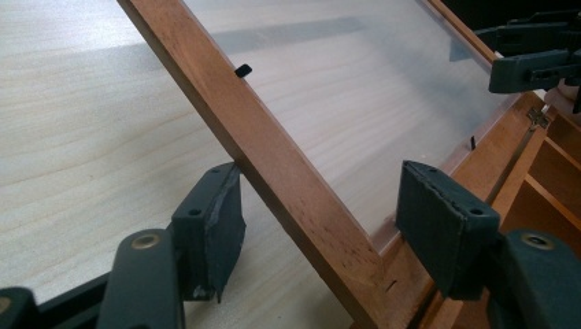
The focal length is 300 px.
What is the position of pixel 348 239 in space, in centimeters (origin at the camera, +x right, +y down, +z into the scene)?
(1.6, 2.1, 8.4)

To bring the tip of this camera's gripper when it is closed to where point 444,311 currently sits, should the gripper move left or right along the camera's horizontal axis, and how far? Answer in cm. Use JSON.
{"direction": "right", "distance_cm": 3.1}

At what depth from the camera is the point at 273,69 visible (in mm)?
212

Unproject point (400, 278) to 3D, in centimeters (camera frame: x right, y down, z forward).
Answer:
(3.1, 3.2, 8.3)

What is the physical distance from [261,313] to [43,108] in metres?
0.131

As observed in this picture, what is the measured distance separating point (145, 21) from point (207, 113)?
0.038 meters

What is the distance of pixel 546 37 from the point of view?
0.241m

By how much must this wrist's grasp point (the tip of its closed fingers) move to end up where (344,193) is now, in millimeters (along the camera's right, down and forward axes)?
(21, 9, 58)

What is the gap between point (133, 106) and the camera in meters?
0.151

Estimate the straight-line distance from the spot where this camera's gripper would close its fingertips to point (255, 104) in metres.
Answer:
0.038

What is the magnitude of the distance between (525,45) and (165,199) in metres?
0.304

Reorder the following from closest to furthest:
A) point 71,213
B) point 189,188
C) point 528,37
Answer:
1. point 71,213
2. point 189,188
3. point 528,37

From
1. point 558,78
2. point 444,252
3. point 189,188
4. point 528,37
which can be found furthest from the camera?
point 528,37

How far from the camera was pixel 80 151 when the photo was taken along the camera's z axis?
0.419 ft

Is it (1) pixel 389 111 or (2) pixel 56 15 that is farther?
(1) pixel 389 111

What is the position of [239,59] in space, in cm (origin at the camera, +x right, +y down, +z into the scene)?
(-3.5, -7.2, 20.4)

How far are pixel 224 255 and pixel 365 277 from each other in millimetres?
38

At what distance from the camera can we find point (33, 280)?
0.098 m

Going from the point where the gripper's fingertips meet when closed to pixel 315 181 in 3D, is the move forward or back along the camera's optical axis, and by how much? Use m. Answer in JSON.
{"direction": "back", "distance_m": 0.024}

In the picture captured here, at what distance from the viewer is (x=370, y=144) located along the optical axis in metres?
0.206

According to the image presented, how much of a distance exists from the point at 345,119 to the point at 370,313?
0.508ft

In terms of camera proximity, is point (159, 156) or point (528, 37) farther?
point (528, 37)

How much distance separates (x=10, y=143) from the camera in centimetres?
11.9

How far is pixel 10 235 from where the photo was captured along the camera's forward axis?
0.103 m

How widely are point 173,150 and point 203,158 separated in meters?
0.015

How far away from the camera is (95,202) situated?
0.390 feet

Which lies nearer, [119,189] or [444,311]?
[444,311]
